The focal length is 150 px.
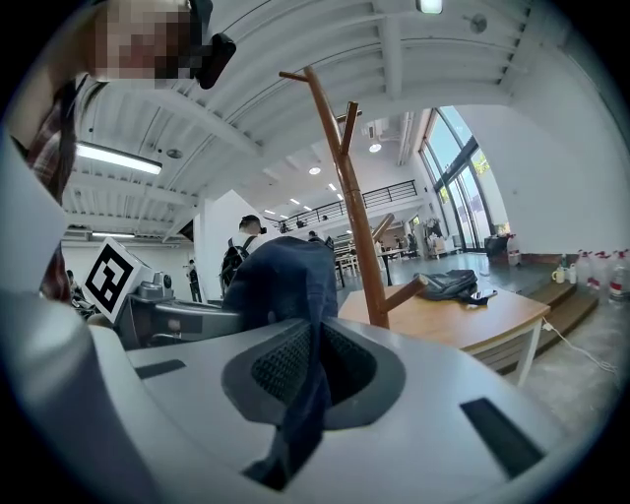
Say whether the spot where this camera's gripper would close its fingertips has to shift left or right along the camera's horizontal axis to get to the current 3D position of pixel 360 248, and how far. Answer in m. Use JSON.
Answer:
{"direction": "right", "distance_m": 0.078}

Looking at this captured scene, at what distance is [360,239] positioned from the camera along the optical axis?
0.771ft

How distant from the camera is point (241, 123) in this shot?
140.0 centimetres

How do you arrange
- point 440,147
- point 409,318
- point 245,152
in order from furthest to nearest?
point 440,147, point 245,152, point 409,318

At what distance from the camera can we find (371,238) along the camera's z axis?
0.233 meters

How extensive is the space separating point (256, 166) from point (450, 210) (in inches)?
226.25

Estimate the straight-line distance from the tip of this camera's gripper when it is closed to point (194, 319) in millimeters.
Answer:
109

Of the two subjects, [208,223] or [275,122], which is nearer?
[275,122]

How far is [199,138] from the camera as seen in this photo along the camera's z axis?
4.421ft

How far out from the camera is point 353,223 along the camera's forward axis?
240 mm

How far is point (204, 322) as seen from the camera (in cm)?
11.4

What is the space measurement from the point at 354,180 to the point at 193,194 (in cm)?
366.0

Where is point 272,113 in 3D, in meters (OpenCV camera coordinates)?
(-0.543, -1.618, 1.387)

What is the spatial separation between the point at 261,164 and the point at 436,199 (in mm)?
5888

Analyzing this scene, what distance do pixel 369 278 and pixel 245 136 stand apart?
2326 millimetres

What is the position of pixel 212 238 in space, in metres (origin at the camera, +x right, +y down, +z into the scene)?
(-2.038, -0.173, 2.529)

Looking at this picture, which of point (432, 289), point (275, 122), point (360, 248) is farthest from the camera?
point (275, 122)

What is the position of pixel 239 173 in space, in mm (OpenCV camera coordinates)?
(-1258, -1201, 2106)

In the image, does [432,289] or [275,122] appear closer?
[432,289]

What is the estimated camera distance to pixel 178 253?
4188mm

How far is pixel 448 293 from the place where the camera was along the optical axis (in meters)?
0.672

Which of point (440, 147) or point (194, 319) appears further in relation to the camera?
point (440, 147)

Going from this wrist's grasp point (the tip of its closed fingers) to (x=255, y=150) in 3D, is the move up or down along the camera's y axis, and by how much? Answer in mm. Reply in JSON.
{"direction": "up", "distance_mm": 1437}

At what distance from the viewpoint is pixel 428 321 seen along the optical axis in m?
0.544

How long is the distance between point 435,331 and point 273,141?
2.541m

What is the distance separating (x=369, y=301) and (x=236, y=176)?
2684 mm

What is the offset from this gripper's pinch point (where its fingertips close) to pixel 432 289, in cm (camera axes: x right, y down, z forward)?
(70.6, 20.3, 64.2)
